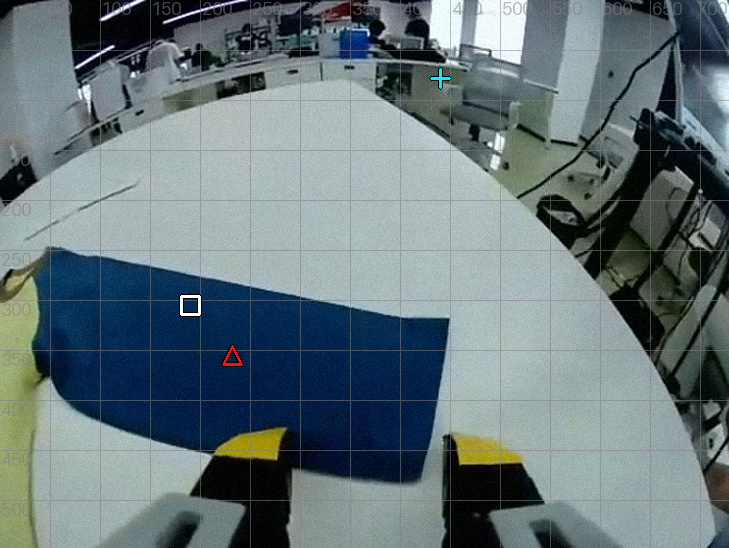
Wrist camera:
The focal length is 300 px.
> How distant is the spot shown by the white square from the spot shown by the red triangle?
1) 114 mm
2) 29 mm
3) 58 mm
3
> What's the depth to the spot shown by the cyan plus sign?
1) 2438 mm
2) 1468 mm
1
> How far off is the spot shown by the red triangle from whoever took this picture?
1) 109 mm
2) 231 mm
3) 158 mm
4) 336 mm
3
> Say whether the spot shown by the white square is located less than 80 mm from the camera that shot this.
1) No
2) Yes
1
